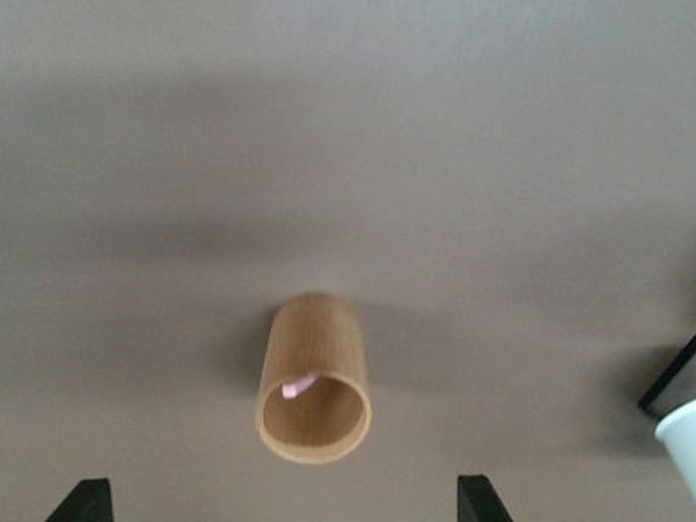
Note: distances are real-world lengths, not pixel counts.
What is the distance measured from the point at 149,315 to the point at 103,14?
247 millimetres

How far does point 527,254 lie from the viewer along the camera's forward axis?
19.84 inches

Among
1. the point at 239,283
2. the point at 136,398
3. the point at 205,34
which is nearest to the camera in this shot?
the point at 205,34

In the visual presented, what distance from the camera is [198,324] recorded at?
0.519 m

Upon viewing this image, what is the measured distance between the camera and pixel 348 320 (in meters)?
0.503

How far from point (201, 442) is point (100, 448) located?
0.335 feet

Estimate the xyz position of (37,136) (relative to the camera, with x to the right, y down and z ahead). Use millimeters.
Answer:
(-245, -98, 451)

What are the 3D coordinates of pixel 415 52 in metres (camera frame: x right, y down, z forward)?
(0.050, -0.155, 0.439)

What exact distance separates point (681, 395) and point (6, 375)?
63.5cm

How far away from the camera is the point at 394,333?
528 mm

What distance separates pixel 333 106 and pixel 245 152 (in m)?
0.078

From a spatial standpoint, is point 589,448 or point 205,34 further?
point 589,448

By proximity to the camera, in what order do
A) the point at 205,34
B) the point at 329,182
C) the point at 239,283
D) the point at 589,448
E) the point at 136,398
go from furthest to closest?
the point at 589,448 → the point at 136,398 → the point at 239,283 → the point at 329,182 → the point at 205,34

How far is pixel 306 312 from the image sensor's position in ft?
1.622

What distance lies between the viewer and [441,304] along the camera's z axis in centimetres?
51.9

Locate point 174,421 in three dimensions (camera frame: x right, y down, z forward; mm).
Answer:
(-168, 155, 557)

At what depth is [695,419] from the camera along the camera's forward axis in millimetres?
451

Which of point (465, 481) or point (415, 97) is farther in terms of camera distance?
point (415, 97)

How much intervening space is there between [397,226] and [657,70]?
0.748 ft

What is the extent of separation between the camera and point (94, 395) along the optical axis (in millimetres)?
543

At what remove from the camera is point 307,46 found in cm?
43.4

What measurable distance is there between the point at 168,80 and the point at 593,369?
1.471ft

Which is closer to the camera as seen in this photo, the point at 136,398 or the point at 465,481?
the point at 465,481
